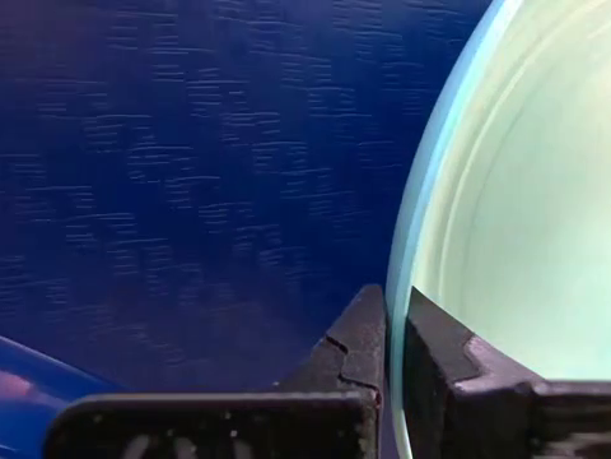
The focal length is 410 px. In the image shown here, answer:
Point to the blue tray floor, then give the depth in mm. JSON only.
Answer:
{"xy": [162, 166], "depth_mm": 114}

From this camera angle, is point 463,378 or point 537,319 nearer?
point 463,378

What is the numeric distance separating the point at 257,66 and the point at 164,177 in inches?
1.55

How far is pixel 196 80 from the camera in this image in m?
0.112

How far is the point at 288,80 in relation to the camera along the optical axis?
120 mm

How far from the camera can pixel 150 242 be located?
4.65 inches

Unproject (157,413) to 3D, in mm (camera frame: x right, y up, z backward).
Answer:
(-12, -15, -36)

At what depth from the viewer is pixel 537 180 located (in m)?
0.122

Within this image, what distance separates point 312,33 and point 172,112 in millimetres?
45

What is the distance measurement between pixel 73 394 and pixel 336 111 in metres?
0.108

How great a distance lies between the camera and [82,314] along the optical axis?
0.382 feet

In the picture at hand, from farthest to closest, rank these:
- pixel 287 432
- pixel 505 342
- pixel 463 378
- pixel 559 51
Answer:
pixel 505 342, pixel 559 51, pixel 463 378, pixel 287 432

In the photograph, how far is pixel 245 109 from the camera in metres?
0.118

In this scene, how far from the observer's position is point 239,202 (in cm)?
12.4

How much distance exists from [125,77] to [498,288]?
0.121 meters

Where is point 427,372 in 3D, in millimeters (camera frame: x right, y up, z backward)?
(21, -24, -68)

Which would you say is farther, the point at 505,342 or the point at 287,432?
the point at 505,342

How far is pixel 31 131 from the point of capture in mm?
102
